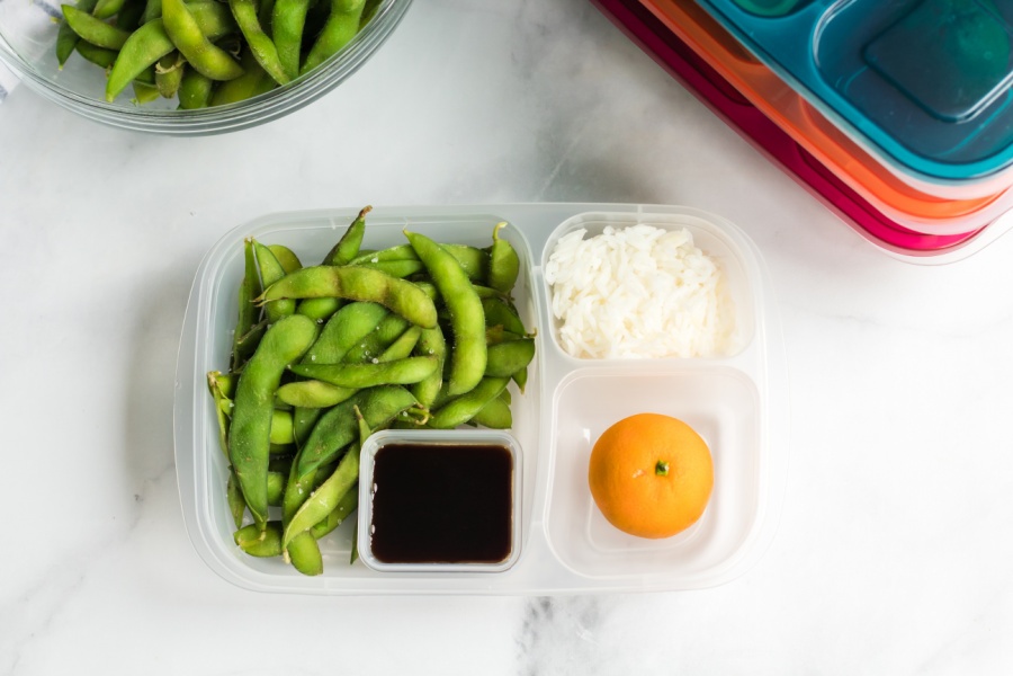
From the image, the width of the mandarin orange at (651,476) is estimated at 4.9 centimeters.
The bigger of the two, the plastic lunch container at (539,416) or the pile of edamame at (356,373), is the plastic lunch container.
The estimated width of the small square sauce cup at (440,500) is 6.4 centimeters.
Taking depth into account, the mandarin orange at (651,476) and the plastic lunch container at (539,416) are 5.9 centimeters apart.
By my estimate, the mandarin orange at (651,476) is 53.2 centimeters from the camera.
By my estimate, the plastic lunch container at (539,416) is 56.7 centimeters from the camera.
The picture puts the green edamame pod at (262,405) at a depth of 54.3 centimeters.
